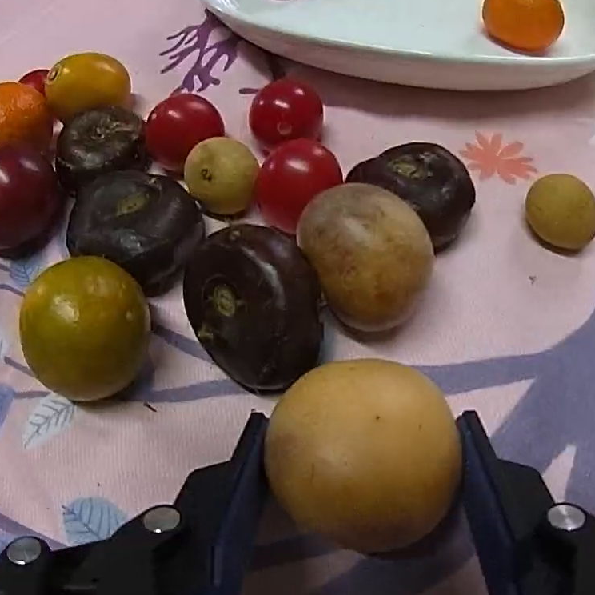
Query: Does the tan round fruit at column 361, row 441 surpass 80 mm in width? Write 1 for yes and 0 for no.
Result: 0
Query: Estimate how far from the lens the orange at column 525, row 18 is. Tell me briefly.
Result: Looks like 213 mm.
